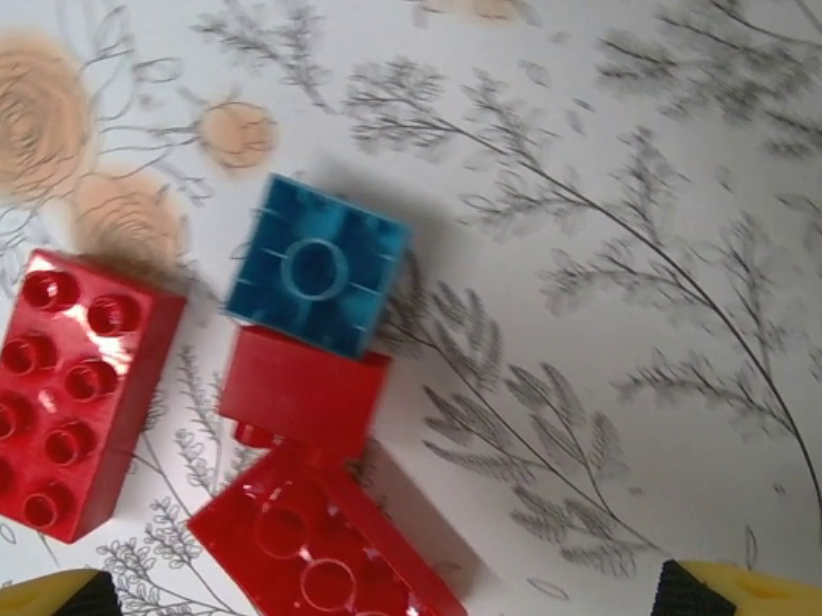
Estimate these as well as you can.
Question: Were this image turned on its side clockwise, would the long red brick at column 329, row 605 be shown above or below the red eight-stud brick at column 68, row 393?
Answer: below

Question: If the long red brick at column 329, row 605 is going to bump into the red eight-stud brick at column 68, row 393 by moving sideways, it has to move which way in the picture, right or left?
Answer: left

